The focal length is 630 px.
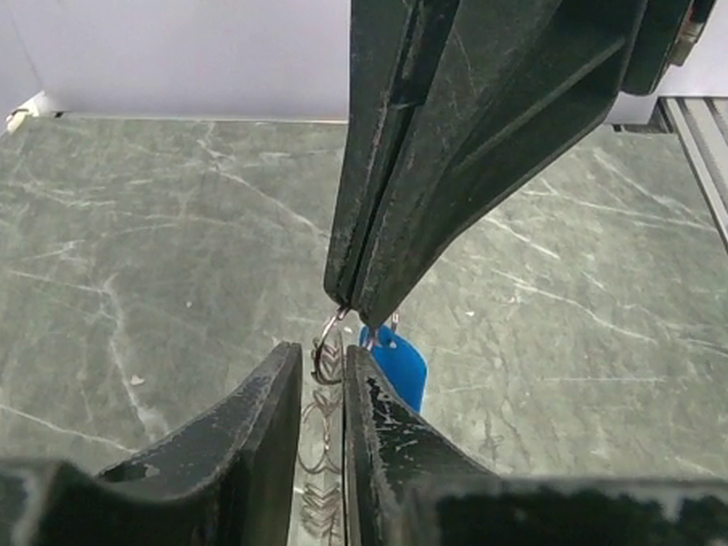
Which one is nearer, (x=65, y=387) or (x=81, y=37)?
(x=65, y=387)

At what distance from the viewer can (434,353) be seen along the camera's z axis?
0.459 meters

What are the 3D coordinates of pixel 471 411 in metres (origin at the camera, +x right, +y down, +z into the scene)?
(0.072, 0.093, 0.423)

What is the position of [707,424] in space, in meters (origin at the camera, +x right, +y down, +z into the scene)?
(0.224, 0.099, 0.412)

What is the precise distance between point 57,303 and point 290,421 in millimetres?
447

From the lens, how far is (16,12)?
2.242ft

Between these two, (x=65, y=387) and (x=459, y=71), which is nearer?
(x=459, y=71)

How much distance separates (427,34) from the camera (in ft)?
0.362

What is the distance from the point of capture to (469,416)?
0.421 m

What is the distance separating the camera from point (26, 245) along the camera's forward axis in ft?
1.808

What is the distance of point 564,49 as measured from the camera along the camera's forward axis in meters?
0.130

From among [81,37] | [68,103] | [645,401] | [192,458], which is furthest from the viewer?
[68,103]

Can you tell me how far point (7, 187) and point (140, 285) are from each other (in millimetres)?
218

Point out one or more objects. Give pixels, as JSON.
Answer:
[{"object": "blue key", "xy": [398, 366]}, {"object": "keyring", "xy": [322, 463]}]

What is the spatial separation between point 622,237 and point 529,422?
8.26 inches

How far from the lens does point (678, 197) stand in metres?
0.574

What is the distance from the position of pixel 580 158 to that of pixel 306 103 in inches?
12.17

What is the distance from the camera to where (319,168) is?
2.030 feet
